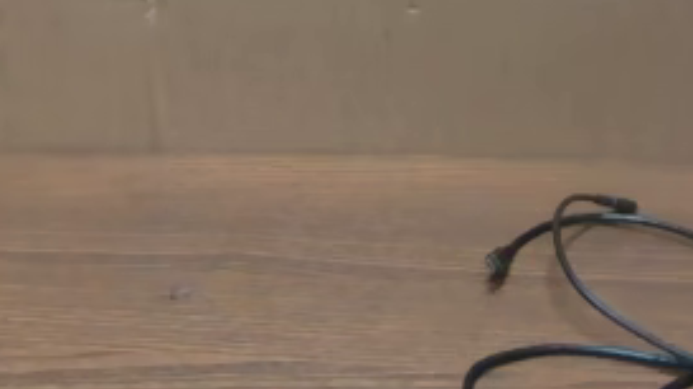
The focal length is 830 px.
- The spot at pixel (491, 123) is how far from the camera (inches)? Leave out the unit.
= 24.6
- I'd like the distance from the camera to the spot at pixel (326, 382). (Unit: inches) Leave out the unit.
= 15.7
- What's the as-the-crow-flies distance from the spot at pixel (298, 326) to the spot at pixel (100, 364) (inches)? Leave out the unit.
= 4.1
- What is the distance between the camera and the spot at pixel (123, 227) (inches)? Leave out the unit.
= 21.0
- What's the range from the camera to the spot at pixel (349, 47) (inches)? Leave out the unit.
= 23.8
